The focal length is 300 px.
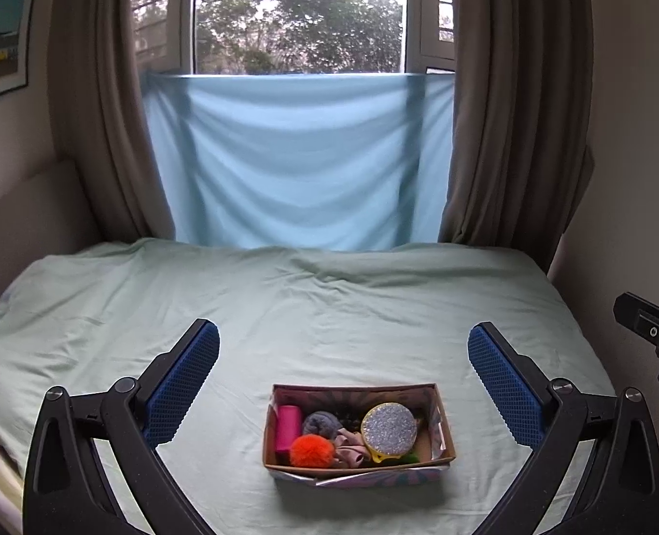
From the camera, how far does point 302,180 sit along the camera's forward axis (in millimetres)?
1121

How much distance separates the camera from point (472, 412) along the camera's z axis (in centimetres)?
54.0

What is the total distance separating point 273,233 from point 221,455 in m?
0.941

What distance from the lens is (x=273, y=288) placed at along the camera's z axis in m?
0.896

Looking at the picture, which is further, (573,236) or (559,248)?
(559,248)

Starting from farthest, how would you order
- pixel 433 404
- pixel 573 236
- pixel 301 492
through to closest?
pixel 573 236 > pixel 433 404 > pixel 301 492

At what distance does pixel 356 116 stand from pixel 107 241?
3.917 ft

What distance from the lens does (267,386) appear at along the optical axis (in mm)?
625

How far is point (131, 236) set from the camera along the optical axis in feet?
3.505

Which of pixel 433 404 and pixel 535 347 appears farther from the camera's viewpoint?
pixel 535 347

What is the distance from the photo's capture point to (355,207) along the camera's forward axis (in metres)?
1.187

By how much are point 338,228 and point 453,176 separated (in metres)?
0.525

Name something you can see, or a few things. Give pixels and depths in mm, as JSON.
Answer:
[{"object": "round glittery pouch", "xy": [388, 428], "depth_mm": 466}, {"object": "pale pink scrunched fabric", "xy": [352, 450], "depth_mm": 455}, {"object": "pink roll", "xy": [288, 428], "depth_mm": 481}, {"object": "orange pom-pom", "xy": [312, 450], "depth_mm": 412}, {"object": "bed", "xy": [297, 310], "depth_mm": 823}]

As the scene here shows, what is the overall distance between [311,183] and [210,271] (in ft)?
1.669

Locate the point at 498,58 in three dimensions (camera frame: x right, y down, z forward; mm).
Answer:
(501, -614, 614)

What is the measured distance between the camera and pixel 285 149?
1.051m

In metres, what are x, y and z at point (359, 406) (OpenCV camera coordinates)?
(0.057, 0.281, 0.549)

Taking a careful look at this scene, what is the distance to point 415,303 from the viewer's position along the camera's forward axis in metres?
0.825
